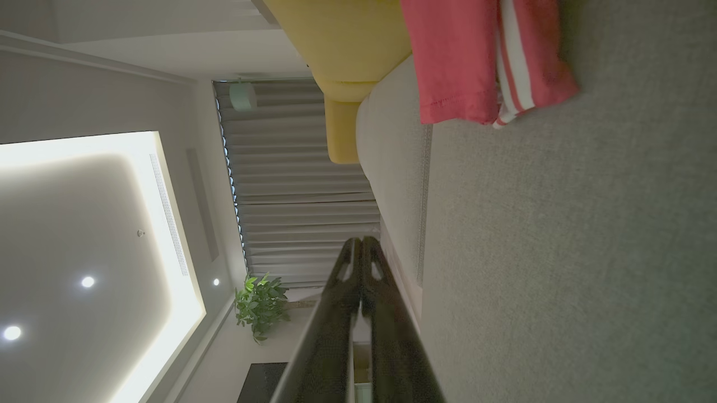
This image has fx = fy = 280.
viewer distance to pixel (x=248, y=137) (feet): 11.1
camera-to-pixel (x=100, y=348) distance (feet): 6.8
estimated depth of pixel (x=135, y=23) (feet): 4.7
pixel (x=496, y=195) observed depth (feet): 0.6
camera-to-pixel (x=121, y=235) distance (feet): 7.6
